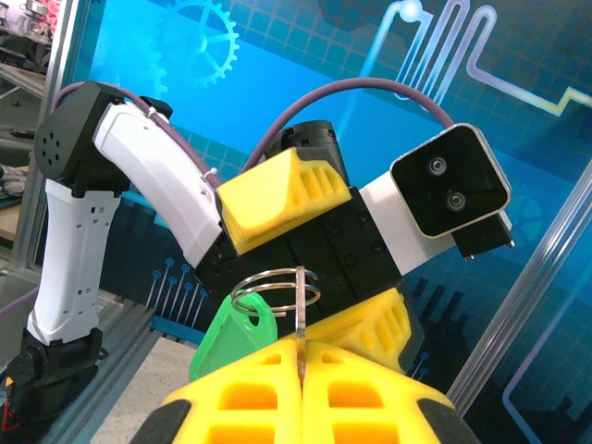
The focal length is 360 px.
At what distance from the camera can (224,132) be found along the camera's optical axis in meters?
0.707

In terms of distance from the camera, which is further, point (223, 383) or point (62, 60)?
point (62, 60)

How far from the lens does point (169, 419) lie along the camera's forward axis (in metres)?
0.059

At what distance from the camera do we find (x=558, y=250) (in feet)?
2.401

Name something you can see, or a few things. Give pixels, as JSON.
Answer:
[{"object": "green plastic tag", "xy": [231, 338]}, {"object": "silver key", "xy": [300, 306]}, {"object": "wire keyring", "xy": [274, 289]}]

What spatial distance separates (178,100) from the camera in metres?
0.693

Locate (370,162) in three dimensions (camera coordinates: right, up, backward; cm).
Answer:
(14.5, 12.5, -71.7)

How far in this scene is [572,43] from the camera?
0.655m

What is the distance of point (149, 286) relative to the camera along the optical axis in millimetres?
796

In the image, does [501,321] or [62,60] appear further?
[501,321]

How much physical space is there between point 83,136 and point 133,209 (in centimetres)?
42.7

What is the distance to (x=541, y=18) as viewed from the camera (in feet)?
2.115

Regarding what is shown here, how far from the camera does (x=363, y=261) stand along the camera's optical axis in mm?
179

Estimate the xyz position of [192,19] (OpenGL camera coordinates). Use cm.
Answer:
(-19.1, 37.7, -65.7)

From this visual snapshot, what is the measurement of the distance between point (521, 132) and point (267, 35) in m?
0.520

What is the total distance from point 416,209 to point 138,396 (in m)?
0.596

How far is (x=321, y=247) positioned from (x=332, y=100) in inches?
22.19

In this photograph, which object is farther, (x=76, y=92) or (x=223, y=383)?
(x=76, y=92)
